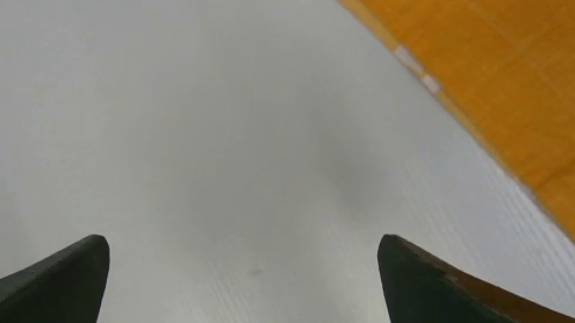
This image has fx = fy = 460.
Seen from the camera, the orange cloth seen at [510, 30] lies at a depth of 27.9 cm.
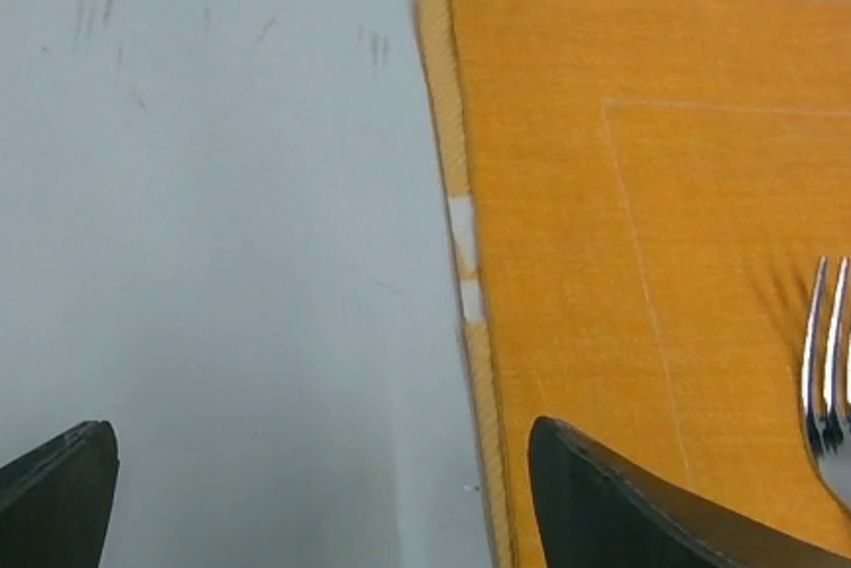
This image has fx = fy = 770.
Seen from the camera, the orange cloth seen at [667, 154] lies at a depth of 23.8 cm.
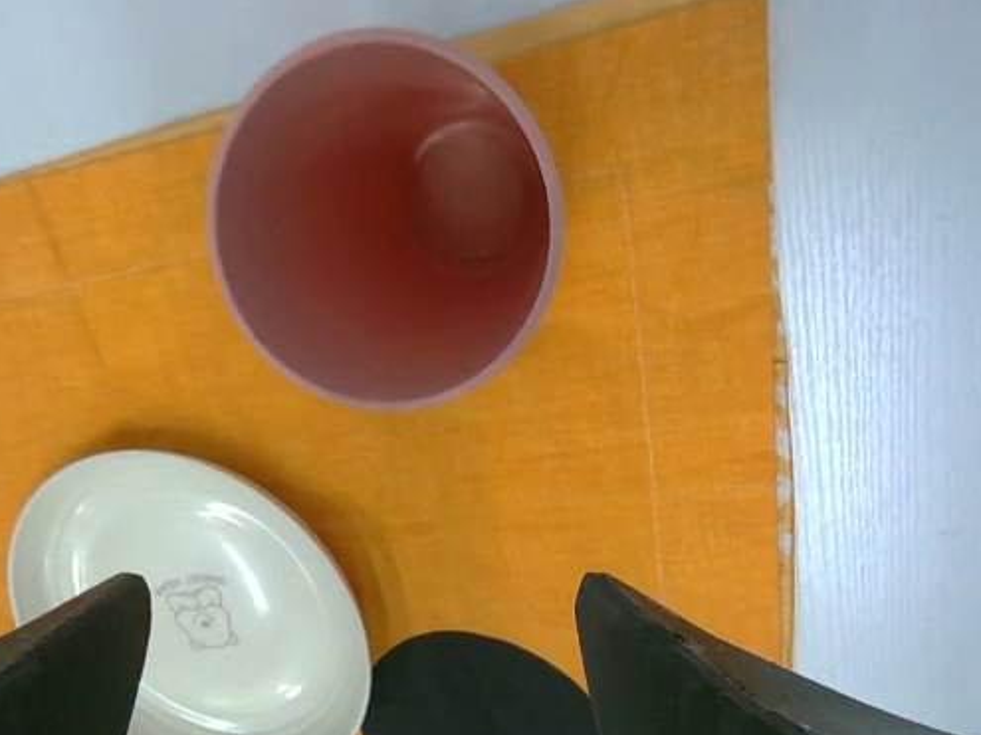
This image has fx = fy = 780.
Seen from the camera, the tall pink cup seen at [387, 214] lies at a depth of 28.6 cm.
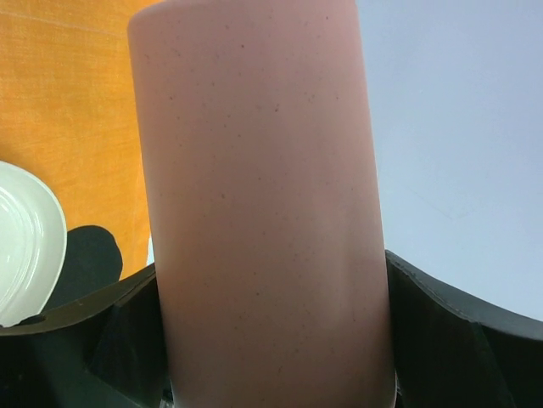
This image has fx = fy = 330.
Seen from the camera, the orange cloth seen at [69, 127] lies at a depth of 28.7 cm.
